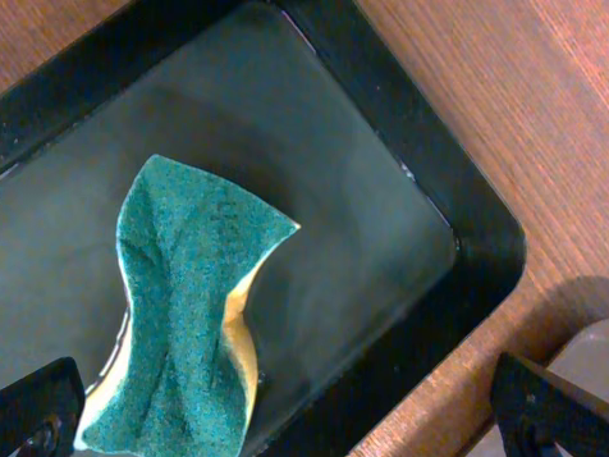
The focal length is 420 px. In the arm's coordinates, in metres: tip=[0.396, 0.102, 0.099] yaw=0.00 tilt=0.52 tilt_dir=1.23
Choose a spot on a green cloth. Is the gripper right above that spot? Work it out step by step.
Green cloth: at (200, 229)
Where the gripper would land: (246, 308)
Gap right in the picture ≈ -0.022 m
Gap up in the picture ≈ 0.036 m
Picture right, in the arm's axes = (cos(yaw), sin(yaw)) = (cos(0.00), sin(0.00)) = (1.000, 0.000)
Picture up, in the arm's axes = (-sin(yaw), cos(yaw)) = (0.000, 1.000)
Move = gap right × picture right + gap up × picture up = -0.022 × (1.000, 0.000) + 0.036 × (0.000, 1.000) = (-0.022, 0.036) m
Goal = tip + move = (0.396, 0.102) + (-0.022, 0.036) = (0.374, 0.138) m
Distance to move = √((-0.022)² + 0.036²) = 0.042 m
Lined up (within 0.02 m)? 0.042 ≥ 0.02, so no
